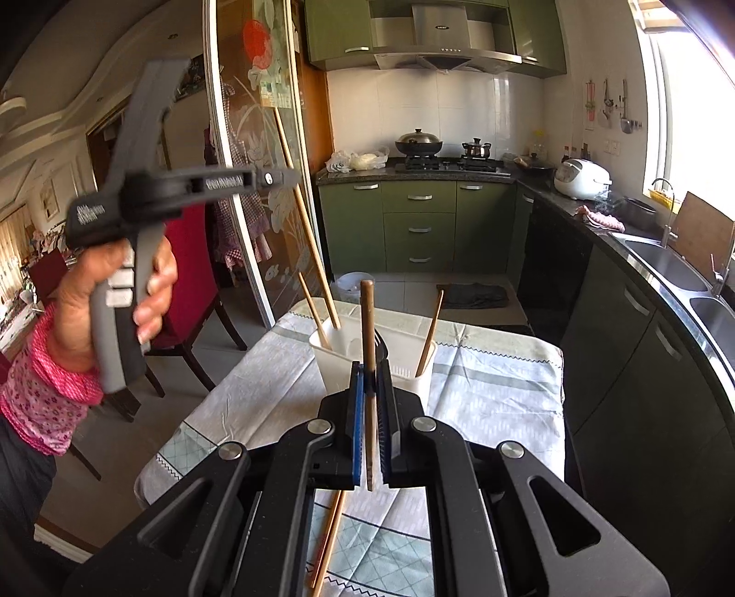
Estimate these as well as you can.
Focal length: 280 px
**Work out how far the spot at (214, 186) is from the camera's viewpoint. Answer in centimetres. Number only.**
13

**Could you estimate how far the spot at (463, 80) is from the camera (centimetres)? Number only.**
153

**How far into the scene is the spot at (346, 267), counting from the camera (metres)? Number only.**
2.05

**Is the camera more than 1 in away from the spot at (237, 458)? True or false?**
true

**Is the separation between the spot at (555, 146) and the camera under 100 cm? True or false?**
false

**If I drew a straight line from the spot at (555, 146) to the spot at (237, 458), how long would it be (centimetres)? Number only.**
234

